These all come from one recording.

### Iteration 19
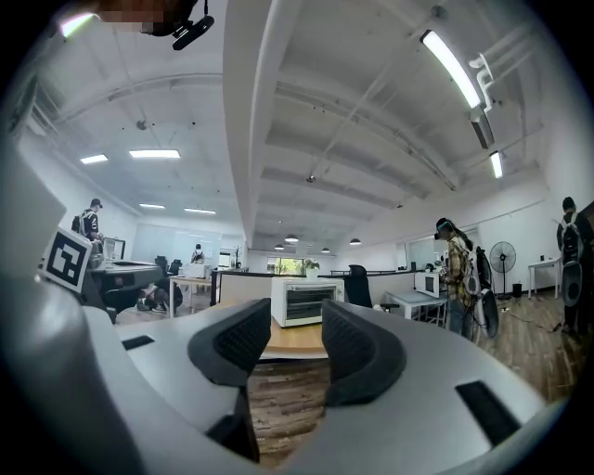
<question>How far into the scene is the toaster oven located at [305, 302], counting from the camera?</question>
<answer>0.75 meters from the camera.</answer>

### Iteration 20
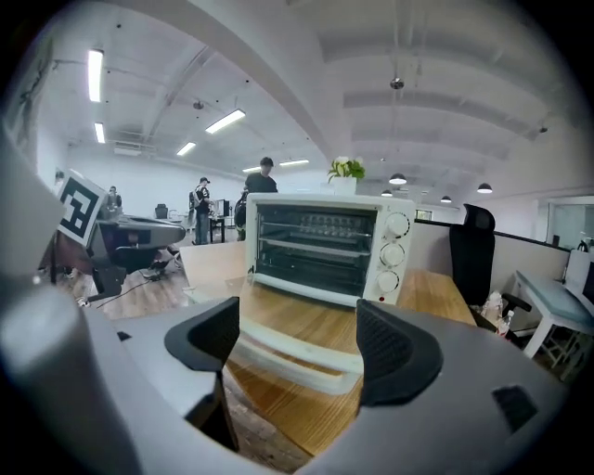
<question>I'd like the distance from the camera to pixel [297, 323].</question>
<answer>It's roughly 0.27 meters from the lens.</answer>
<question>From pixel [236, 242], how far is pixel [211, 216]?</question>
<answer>3.24 meters</answer>
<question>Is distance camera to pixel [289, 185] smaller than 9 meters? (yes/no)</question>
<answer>Yes</answer>
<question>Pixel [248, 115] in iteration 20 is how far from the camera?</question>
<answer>Roughly 2.98 meters.</answer>
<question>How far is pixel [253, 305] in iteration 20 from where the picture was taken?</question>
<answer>It's about 0.32 meters away.</answer>
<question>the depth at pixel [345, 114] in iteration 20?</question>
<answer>It's about 2.70 meters away.</answer>
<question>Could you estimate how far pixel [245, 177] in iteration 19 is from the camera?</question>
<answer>1.60 meters.</answer>
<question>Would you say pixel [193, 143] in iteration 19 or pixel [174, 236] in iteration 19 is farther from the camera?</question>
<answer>Pixel [174, 236] in iteration 19 lies farther out.</answer>
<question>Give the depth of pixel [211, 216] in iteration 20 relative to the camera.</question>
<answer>I'd estimate 3.45 meters.</answer>
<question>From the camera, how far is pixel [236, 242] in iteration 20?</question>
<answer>Pixel [236, 242] in iteration 20 sits about 0.92 meters away.</answer>
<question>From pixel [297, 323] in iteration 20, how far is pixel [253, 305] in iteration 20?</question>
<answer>Estimated: 0.12 meters.</answer>
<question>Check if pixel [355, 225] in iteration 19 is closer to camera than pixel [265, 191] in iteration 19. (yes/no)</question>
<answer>No</answer>
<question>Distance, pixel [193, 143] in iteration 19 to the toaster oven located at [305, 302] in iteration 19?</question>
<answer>That's roughly 3.82 meters.</answer>
